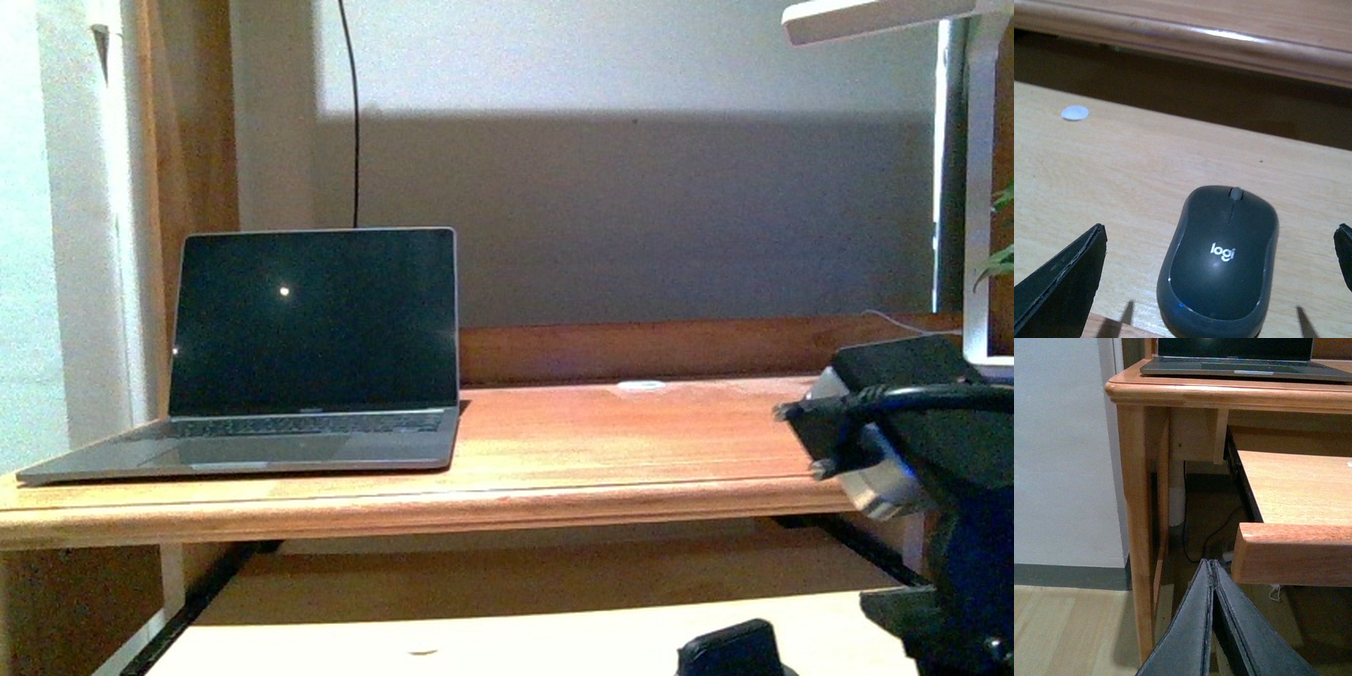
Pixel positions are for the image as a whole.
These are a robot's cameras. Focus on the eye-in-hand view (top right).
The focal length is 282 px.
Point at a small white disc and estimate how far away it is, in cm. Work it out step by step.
Pixel: (1076, 113)
Endpoints: (1061, 112), (1089, 112)
Size in the image = 1089 - 1061 = 28 px
Actual size ~ 2.5 cm
Depth = focal length * actual size / size in the image = 282 * 2.5 / 28 = 25.2 cm
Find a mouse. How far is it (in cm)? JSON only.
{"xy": [1219, 261], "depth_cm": 13.2}
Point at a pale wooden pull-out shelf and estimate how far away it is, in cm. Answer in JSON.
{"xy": [1054, 183], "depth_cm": 20.4}
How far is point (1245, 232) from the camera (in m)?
0.145
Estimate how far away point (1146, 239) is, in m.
0.177
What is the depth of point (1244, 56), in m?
0.215
